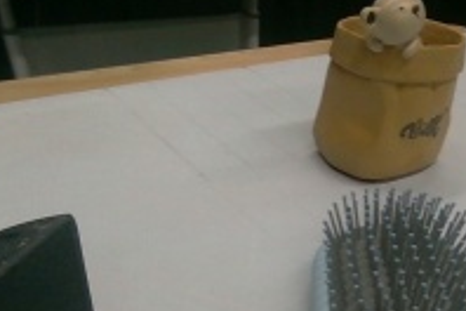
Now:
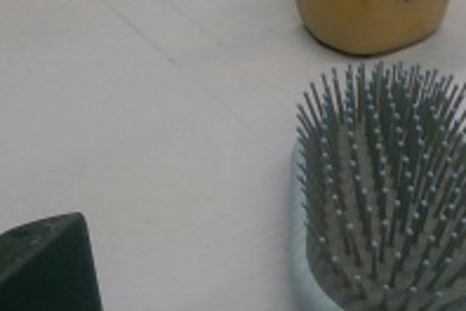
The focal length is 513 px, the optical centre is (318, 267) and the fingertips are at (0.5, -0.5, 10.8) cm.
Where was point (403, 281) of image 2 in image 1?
out of view
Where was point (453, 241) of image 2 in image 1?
out of view
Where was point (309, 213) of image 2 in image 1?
out of view
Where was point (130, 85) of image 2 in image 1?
[164, 194]
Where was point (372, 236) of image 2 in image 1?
out of view
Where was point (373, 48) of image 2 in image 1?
[379, 175]
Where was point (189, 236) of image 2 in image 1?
out of view
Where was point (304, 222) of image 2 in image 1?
out of view
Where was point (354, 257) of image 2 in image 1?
out of view
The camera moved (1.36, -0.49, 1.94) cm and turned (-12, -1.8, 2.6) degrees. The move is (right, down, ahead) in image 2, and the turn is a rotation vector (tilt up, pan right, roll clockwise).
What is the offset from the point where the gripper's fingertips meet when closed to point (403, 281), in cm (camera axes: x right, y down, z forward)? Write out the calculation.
Match in image 1: out of view, so can't triangulate
Depth by eye ≈ 14.1 cm
Right of the camera = (x − centre x) × depth / focal length = (403 − 318) × 14.1 / 513 = 2.3 cm
Down from the camera = (y − centre y) × depth / focal length = (281 − 267) × 14.1 / 513 = 0.4 cm
Offset = (right, down, depth) − fingertips = (2.3, 0.4, 14.1) − (0.5, -0.5, 10.8) = (1.8, 0.9, 3.3) cm
Is that point where the fingertips would close? no
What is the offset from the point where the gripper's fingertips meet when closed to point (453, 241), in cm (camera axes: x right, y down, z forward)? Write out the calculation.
Match in image 1: out of view, so can't triangulate
Depth by eye ≈ 14.0 cm
Right of the camera = (x − centre x) × depth / focal length = (453 − 318) × 14.0 / 513 = 3.7 cm
Down from the camera = (y − centre y) × depth / focal length = (241 − 267) × 14.0 / 513 = -0.7 cm
Offset = (right, down, depth) − fingertips = (3.7, -0.7, 14.0) − (0.5, -0.5, 10.8) = (3.2, -0.2, 3.2) cm
Is that point where the fingertips would close? no
